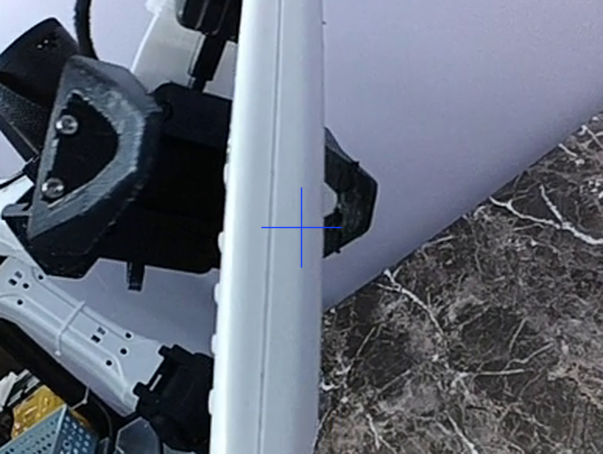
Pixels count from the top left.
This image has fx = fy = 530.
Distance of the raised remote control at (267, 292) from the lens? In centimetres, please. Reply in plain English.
About 8.1 cm.
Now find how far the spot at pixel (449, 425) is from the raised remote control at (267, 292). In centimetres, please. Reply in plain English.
Roughly 40.0 cm.
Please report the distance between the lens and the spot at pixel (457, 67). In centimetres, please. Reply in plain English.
Depth: 63.0 cm.
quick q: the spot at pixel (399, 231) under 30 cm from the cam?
no
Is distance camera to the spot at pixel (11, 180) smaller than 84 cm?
yes
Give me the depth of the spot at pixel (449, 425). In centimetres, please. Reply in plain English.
About 42.4 cm.
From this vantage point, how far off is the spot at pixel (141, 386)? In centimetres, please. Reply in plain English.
I'd say 46.7 cm.
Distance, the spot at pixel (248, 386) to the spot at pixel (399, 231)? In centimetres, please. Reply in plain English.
Roughly 63.8 cm.
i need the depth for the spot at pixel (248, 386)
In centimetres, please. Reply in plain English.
Depth: 7.7 cm.
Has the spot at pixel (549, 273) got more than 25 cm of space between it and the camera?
yes
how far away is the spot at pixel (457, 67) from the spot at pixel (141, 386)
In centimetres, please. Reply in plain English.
51.4 cm or so.
